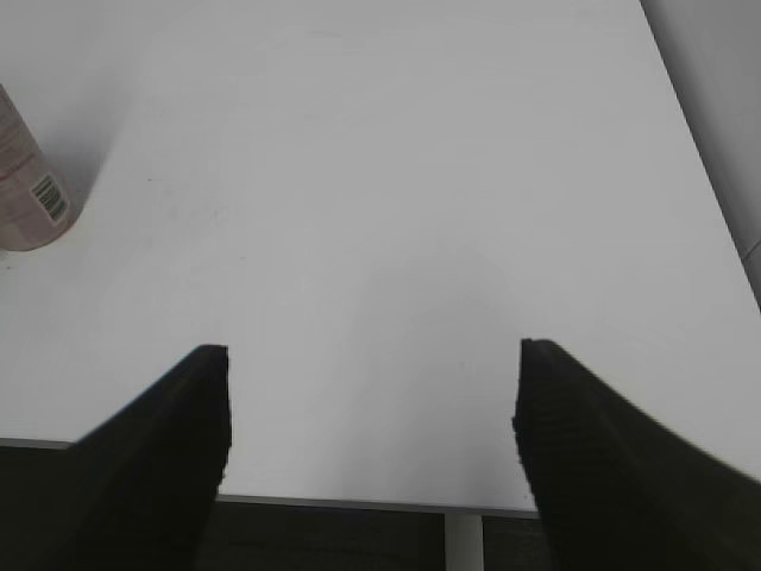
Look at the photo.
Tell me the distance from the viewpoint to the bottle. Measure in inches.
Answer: 15.7 inches.
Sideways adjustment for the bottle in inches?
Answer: Something like 8.9 inches to the left.
